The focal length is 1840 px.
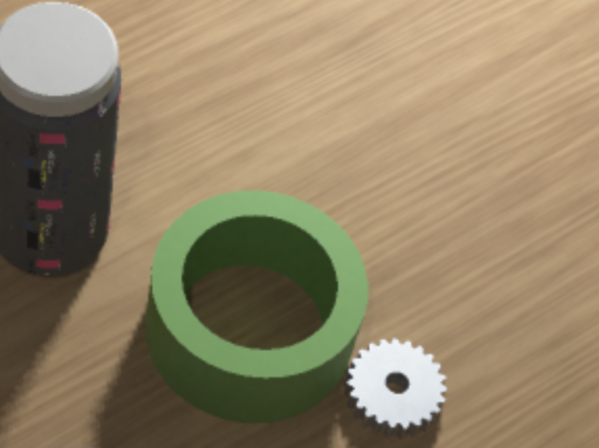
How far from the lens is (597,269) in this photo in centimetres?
98.1

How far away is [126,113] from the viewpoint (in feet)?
3.27

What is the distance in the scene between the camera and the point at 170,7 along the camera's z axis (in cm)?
104.0

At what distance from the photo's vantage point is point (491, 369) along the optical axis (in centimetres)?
94.0

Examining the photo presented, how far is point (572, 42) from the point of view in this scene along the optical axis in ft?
3.49

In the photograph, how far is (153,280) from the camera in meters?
0.89

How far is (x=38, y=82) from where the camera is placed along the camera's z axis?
81.1 cm

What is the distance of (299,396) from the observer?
0.89 meters
